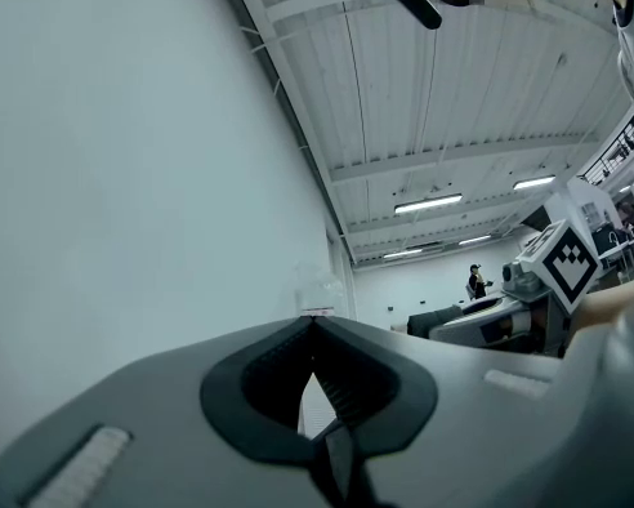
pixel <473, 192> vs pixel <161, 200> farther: Pixel <473, 192>.
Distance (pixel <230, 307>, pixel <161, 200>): 1.2 feet.
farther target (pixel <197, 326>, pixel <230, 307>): Pixel <230, 307>.
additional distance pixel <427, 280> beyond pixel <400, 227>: 2.7 feet.
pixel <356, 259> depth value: 16.0 feet.
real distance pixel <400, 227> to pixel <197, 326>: 13.7 feet.
